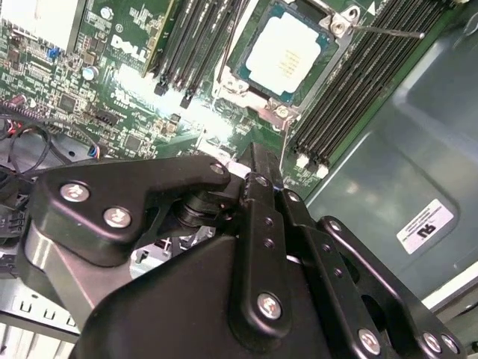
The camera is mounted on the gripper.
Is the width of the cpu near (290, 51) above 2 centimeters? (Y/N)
Y
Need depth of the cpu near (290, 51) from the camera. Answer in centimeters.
21.0 centimeters
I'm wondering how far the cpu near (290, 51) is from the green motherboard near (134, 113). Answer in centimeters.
13.2 centimeters
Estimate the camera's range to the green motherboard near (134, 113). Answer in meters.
0.243 meters
